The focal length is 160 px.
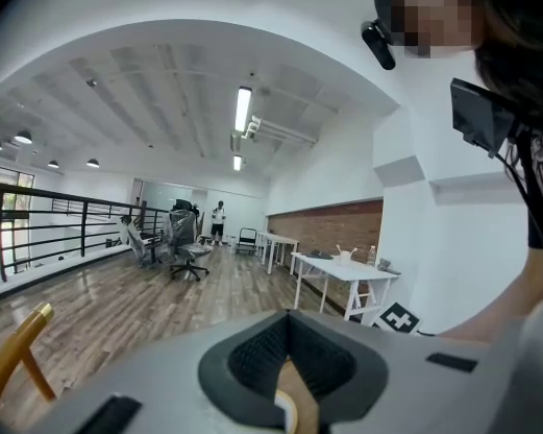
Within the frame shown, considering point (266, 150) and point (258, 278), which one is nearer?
point (258, 278)

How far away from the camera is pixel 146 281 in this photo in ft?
5.813

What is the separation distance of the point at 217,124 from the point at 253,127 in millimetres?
1731

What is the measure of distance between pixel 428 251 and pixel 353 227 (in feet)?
3.239

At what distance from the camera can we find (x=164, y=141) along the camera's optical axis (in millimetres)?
4891

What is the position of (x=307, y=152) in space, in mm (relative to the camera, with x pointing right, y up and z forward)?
(767, 1404, 3256)

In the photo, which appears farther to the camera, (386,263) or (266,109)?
(266,109)

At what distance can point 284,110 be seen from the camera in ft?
9.414

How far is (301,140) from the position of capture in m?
3.010

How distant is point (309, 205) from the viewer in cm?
281.4

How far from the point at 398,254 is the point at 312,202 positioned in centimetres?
182.8

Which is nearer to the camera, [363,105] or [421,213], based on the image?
[421,213]

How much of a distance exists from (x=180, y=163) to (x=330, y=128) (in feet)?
16.559

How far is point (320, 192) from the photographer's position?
247.7 cm

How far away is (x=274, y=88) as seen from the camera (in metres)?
2.053

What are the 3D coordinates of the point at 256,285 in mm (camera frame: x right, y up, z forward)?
(-252, -1105, 2411)

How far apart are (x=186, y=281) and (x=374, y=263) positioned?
2.443 meters

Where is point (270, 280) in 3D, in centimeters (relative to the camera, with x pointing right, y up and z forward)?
(-3.3, -115.8, 274.6)

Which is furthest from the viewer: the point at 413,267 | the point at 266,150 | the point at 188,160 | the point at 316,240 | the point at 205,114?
the point at 188,160

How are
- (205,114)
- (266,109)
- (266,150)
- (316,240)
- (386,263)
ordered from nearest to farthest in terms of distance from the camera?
(386,263) → (316,240) → (266,109) → (205,114) → (266,150)

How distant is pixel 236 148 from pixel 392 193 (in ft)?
11.966

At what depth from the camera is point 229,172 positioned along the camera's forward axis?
560.4 cm

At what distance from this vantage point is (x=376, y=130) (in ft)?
3.908
